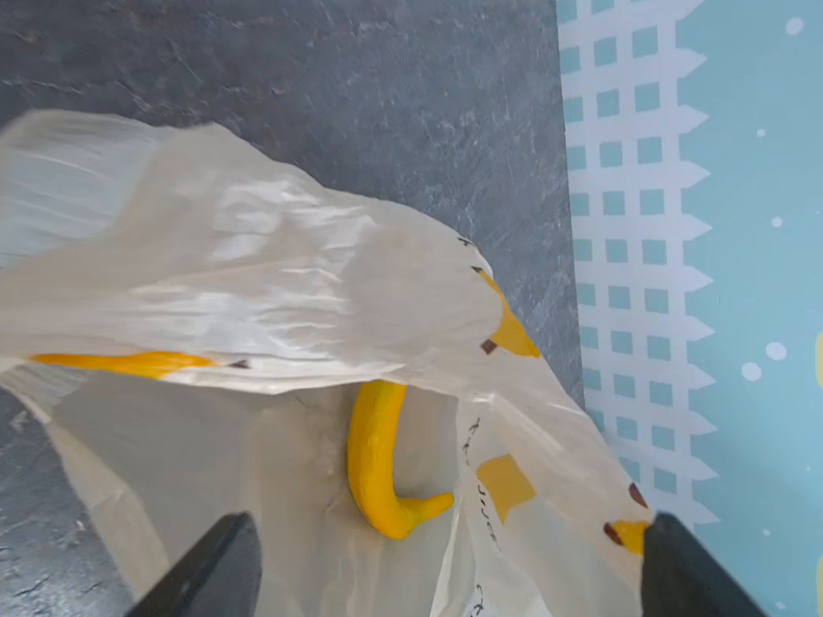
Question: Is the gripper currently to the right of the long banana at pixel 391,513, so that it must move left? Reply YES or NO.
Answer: YES.

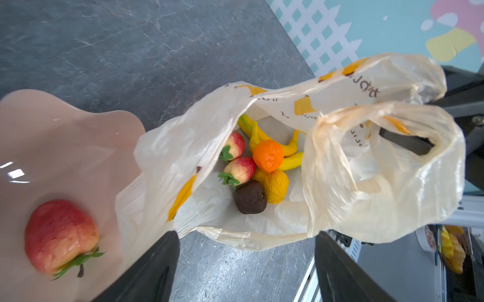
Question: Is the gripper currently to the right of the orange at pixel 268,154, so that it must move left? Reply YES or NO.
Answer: NO.

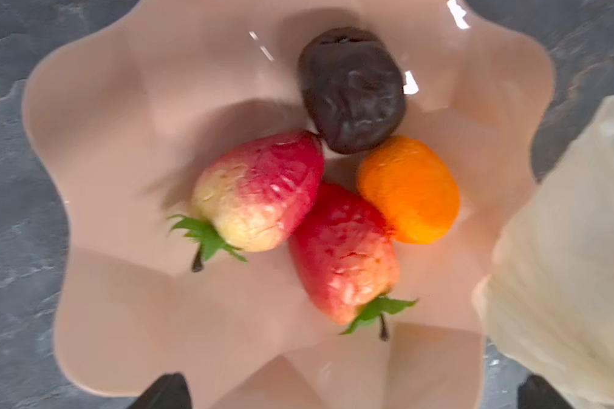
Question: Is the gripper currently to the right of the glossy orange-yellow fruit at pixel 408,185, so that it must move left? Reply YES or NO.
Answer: NO.

